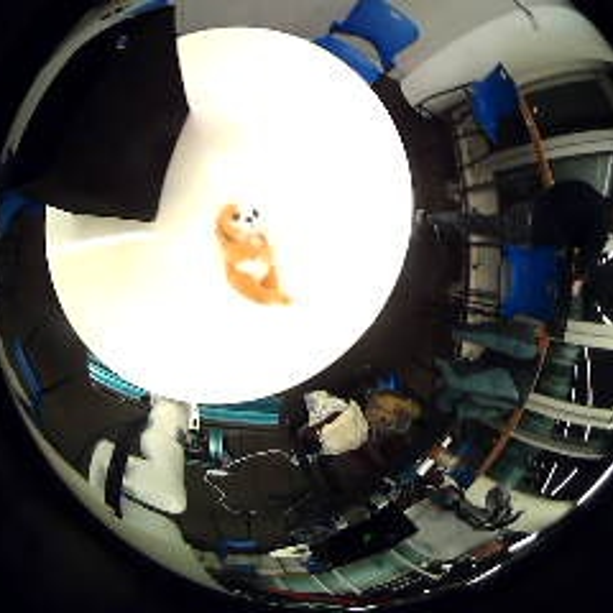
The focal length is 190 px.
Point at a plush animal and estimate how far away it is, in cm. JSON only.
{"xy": [251, 269], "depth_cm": 32.2}
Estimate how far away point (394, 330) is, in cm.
149.9
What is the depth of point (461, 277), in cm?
194.4
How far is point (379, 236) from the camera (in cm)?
50.6
